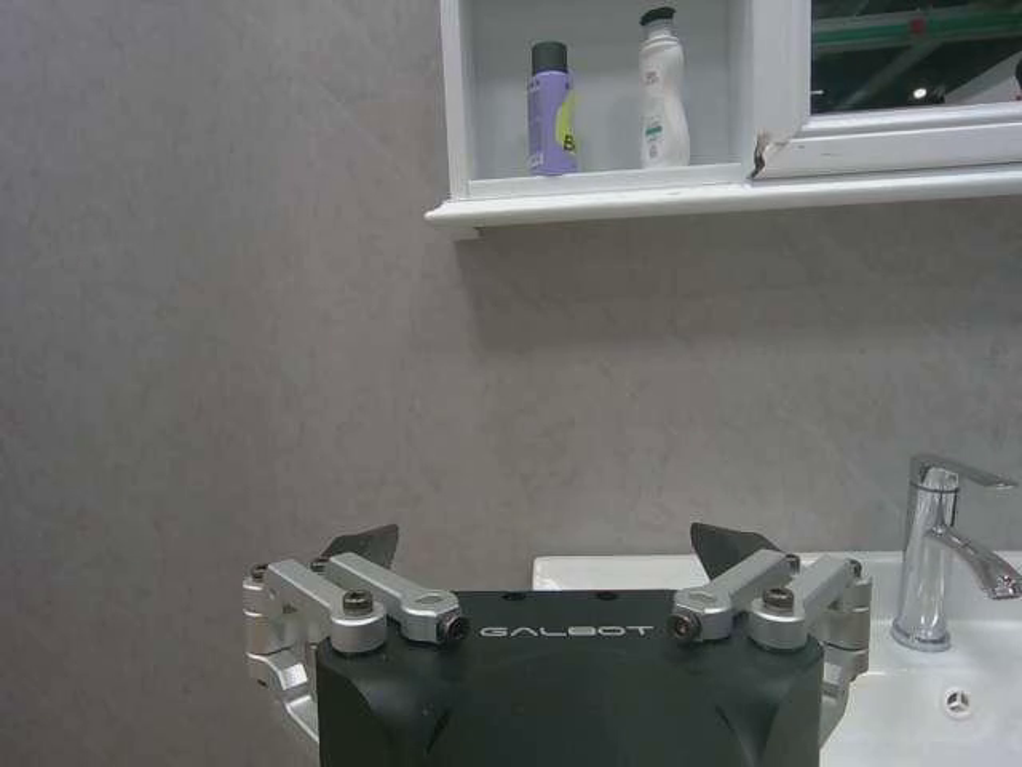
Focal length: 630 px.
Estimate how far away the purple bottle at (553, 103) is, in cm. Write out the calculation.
Real span ≈ 12.1 cm
Edge pixels: (553, 42), (553, 174)
Apparent span = 174 − 42 = 132 px
Distance from the camera = focal length × real span ÷ apparent span = 630 × 12.1 ÷ 132 = 57.8 cm
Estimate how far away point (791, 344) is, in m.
0.66
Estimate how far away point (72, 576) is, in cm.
77.3
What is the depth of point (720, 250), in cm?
65.1
